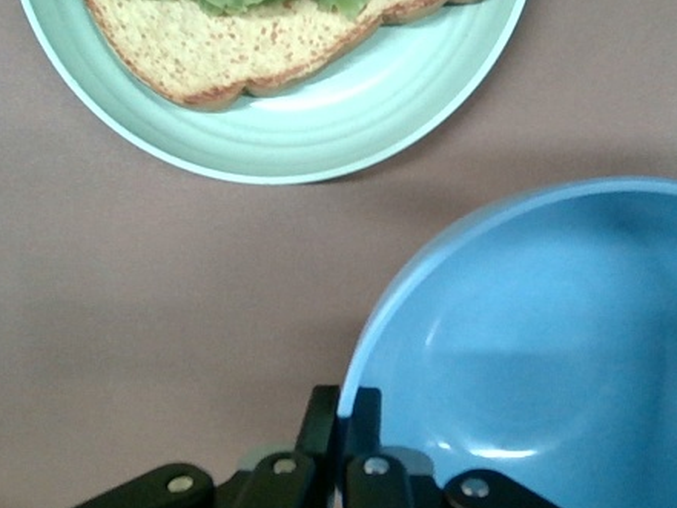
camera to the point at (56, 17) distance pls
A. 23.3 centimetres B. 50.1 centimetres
A.
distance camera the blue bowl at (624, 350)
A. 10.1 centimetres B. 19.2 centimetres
B.
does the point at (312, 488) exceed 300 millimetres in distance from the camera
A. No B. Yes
A.
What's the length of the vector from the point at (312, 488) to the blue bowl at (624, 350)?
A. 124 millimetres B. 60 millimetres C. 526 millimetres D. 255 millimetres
A.
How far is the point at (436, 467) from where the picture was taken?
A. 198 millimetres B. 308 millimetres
A.
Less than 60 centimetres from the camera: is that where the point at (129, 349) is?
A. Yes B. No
A.
